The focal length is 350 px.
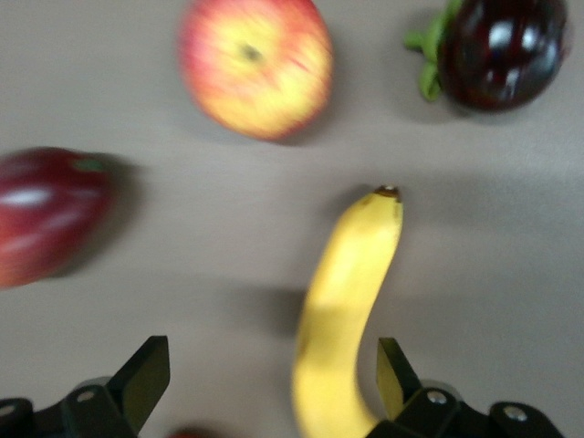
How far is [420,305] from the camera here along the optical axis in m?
0.23

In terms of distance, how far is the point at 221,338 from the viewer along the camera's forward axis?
24.6 centimetres

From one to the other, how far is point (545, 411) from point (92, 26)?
38.3 cm

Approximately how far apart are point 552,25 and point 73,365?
14.08 inches

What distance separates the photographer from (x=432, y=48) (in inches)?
6.92

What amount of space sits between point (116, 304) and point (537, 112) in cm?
29.9

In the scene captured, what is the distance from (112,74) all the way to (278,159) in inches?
4.83

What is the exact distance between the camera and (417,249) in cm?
22.3

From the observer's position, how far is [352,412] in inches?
8.21

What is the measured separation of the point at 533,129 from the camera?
20.4 cm

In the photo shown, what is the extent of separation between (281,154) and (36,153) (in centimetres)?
14.0

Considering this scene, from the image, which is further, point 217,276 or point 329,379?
point 217,276

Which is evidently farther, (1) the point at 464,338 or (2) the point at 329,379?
(1) the point at 464,338

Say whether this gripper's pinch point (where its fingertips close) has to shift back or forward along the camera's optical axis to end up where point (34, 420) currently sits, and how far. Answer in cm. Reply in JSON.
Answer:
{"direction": "back", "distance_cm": 6.5}

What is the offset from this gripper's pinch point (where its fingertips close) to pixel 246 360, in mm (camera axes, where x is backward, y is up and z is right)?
(-82, -34, -23)

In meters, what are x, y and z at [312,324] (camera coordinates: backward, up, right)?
(-0.202, -0.058, 0.010)

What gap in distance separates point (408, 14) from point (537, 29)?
2.94 inches

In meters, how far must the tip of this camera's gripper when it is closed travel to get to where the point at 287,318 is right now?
0.07

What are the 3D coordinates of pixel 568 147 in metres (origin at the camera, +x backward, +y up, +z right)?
(-0.203, 0.044, 0.158)

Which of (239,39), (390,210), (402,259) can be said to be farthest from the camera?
(402,259)

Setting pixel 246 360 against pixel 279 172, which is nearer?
pixel 279 172

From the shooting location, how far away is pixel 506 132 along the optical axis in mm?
206

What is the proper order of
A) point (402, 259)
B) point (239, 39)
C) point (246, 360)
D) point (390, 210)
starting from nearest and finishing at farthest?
1. point (239, 39)
2. point (390, 210)
3. point (402, 259)
4. point (246, 360)

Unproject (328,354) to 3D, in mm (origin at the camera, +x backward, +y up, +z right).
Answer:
(-200, -74, 19)

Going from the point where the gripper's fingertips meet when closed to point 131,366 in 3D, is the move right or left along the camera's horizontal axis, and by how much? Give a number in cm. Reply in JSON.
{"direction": "left", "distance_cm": 4.7}

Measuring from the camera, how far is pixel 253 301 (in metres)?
0.24

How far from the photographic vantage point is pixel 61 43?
23.0 centimetres
